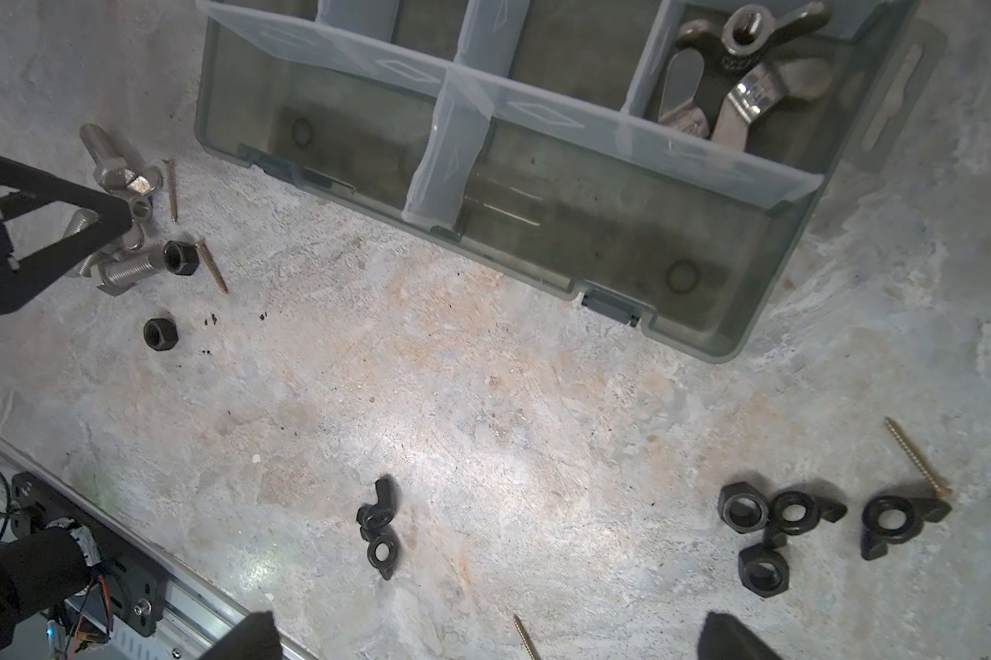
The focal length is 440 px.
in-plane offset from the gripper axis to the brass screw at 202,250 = 20.1 cm to the left, 3.1 cm up
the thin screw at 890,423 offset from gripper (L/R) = 19.0 cm to the right
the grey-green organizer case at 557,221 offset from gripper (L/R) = 4.1 cm to the right
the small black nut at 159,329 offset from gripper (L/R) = 24.2 cm to the left
